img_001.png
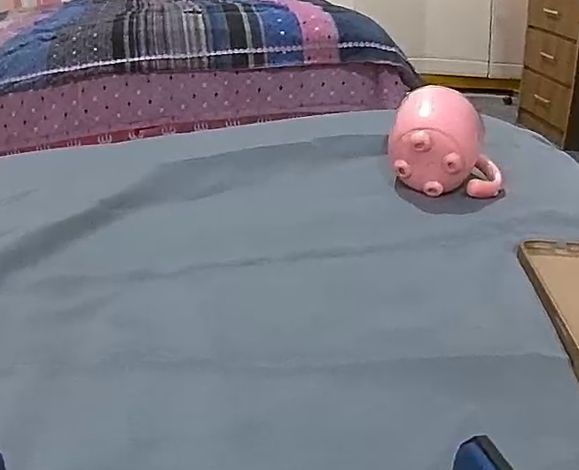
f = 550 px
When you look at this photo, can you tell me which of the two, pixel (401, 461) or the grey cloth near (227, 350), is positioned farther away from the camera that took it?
grey cloth near (227, 350)
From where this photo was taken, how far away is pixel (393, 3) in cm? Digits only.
259
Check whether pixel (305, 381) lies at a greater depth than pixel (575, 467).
yes
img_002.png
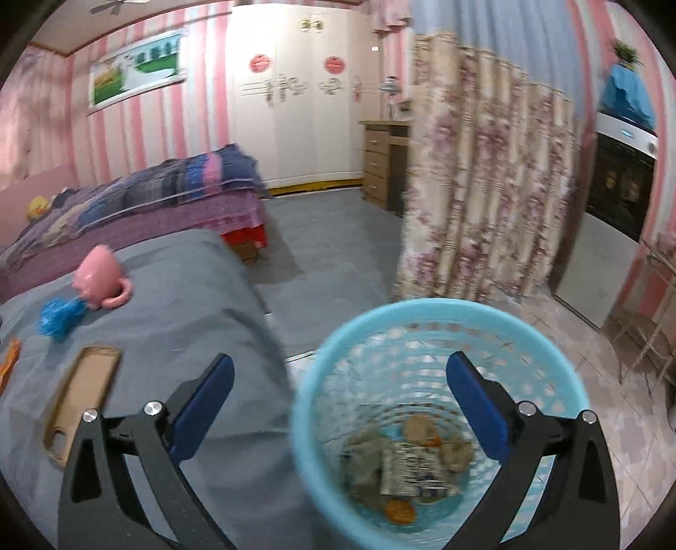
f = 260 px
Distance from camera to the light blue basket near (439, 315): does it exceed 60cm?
no
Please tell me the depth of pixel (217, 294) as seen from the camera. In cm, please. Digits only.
28
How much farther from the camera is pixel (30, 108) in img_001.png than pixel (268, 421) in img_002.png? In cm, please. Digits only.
98
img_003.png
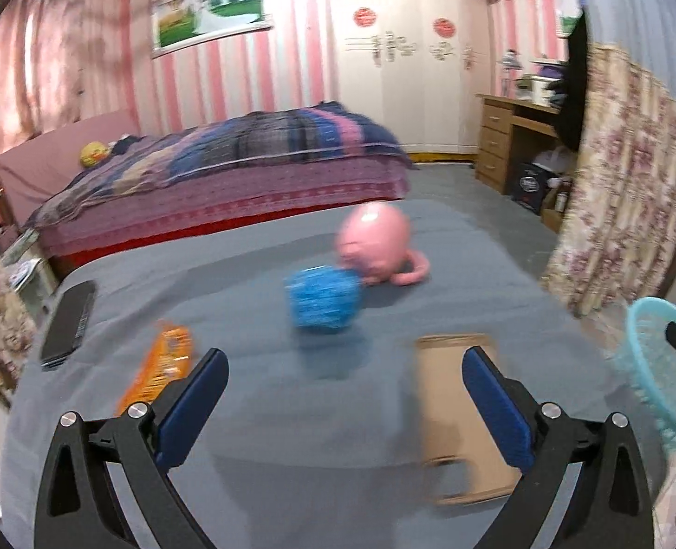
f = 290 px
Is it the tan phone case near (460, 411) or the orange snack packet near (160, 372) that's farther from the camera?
orange snack packet
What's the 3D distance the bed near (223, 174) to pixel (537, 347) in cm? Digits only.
115
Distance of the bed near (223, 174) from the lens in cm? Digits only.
104
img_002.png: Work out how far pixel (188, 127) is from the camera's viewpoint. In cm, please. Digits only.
222
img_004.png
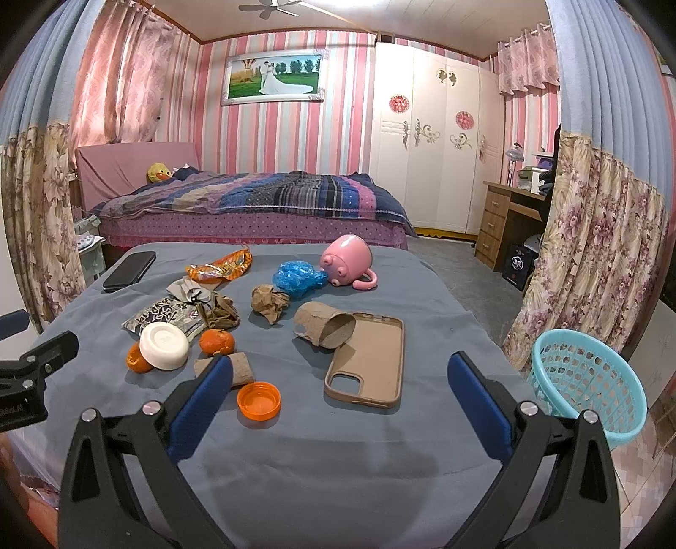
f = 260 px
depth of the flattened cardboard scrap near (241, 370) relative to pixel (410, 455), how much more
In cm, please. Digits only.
5
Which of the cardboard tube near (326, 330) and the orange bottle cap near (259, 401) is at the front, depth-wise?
orange bottle cap
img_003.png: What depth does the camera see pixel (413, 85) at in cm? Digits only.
208
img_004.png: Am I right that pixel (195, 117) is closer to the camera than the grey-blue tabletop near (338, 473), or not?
no
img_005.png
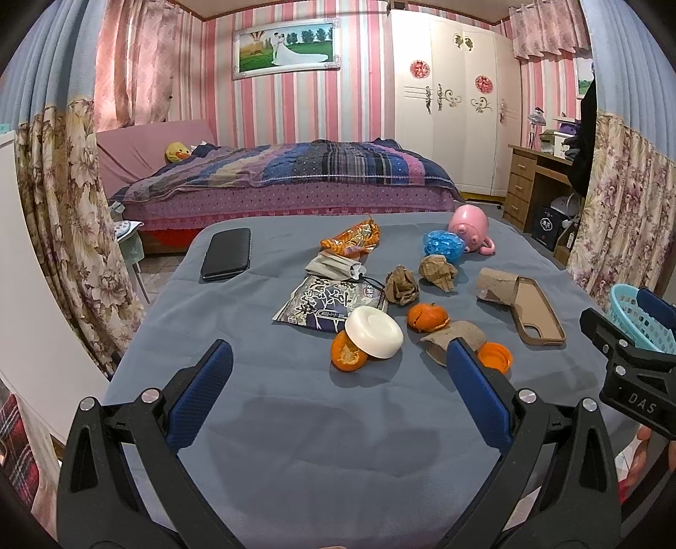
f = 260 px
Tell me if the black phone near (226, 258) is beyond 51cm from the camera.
no
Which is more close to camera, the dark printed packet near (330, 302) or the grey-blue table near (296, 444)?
grey-blue table
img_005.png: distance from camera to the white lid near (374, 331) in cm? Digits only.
24
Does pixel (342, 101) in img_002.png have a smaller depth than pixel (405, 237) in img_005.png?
no
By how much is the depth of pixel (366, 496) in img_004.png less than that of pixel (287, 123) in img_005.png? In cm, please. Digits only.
266
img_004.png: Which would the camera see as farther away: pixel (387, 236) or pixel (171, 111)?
pixel (171, 111)
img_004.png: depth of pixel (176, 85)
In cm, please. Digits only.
202
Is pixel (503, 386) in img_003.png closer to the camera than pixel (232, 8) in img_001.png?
yes
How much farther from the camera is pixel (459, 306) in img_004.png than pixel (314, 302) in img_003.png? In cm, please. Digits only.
16
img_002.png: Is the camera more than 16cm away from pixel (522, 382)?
yes
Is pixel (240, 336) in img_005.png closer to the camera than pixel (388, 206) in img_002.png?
yes
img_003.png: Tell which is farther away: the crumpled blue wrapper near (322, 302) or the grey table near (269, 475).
crumpled blue wrapper
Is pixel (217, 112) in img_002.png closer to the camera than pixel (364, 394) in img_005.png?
no
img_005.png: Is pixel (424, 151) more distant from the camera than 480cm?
no
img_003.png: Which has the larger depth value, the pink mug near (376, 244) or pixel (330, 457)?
pink mug near (376, 244)
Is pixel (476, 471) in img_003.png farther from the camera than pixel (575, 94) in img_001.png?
no
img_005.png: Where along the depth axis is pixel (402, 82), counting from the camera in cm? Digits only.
204
